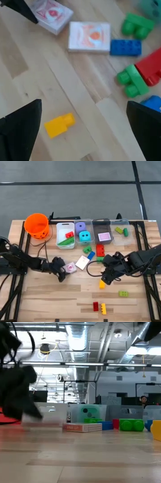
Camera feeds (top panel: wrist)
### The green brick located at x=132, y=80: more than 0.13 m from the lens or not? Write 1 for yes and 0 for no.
1

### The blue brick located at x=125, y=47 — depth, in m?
0.323 m

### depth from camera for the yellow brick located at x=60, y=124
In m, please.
0.281 m

